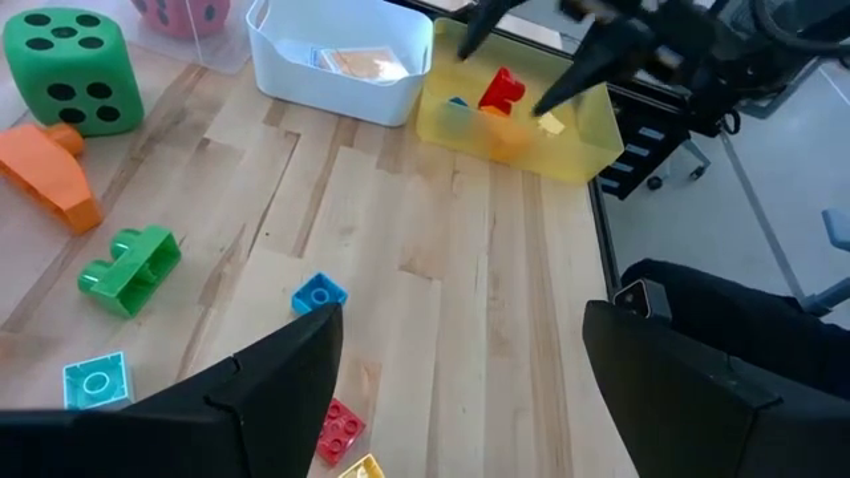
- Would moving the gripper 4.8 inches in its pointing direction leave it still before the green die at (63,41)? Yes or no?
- yes
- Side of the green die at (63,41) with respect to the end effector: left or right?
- left
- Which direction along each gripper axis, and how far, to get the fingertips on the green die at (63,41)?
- 12.1 inches left; 3.6 inches up; 11.1 inches forward
